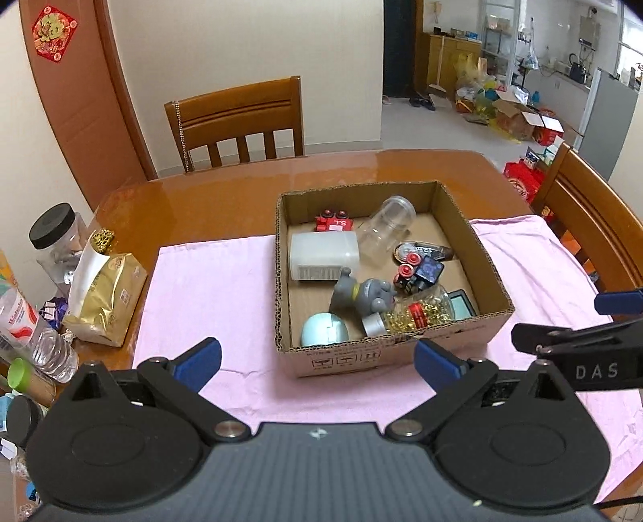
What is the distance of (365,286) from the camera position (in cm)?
32.2

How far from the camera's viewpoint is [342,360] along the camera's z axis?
0.284 m

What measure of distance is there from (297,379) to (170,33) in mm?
2055

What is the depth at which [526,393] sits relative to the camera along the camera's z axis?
6.4 centimetres

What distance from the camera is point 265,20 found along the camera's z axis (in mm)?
1321

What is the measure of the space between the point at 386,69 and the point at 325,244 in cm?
371.9

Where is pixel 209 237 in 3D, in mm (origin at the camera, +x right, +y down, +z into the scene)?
(-178, -54, 469)

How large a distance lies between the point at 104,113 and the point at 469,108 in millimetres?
3485

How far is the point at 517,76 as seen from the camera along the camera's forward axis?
2.772 m

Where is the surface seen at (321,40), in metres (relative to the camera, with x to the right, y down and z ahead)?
(0.024, -1.447, 1.474)

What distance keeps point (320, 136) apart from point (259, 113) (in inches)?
56.30

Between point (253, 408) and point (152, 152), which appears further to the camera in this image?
point (152, 152)

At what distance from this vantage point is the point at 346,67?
163.6 centimetres

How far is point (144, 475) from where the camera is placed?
1.55 inches

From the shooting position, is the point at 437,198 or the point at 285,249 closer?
the point at 285,249

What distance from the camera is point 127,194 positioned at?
0.589 meters

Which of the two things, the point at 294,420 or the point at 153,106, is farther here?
the point at 153,106

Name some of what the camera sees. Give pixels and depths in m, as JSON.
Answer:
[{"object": "pink cloth", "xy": [209, 297], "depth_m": 0.389}]
